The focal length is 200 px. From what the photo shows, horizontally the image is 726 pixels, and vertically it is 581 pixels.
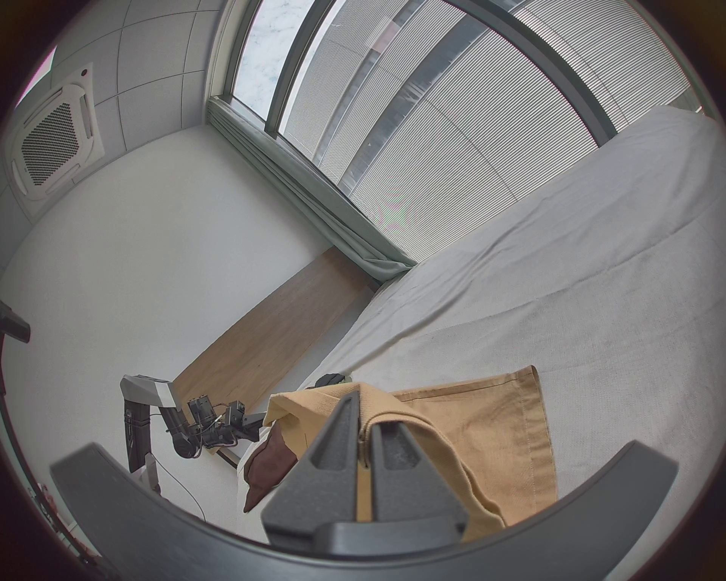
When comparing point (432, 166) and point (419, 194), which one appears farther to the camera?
point (419, 194)

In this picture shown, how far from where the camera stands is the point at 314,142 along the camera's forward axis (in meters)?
1.15

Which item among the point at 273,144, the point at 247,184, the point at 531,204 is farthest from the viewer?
the point at 247,184

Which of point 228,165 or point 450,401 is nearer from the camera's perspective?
point 450,401

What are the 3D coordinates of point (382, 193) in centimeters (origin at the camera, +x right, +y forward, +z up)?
(12.3, 111.6, 59.7)

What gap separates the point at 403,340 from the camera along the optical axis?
0.56 metres

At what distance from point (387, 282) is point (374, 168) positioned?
748 millimetres

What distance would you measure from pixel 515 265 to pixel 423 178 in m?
0.78

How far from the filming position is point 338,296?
1298 millimetres

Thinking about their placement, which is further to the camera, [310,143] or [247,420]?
[310,143]

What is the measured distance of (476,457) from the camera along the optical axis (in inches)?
6.36

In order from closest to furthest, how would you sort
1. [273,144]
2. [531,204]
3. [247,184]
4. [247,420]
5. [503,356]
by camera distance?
1. [503,356]
2. [247,420]
3. [531,204]
4. [273,144]
5. [247,184]

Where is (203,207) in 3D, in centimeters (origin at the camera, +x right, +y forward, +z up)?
(-111.5, 107.3, 59.0)

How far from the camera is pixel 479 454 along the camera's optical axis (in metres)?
0.16

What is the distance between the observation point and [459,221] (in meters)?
0.98

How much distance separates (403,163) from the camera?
0.95 m

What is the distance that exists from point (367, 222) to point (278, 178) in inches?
30.78

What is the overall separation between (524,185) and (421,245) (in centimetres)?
67.4

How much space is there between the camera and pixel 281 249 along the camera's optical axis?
1.26 meters

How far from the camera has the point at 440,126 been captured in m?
0.74

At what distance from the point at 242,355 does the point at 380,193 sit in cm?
120.7

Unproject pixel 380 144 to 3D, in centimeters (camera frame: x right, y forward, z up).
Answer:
(10.1, 94.6, 82.8)

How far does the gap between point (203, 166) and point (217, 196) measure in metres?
0.40
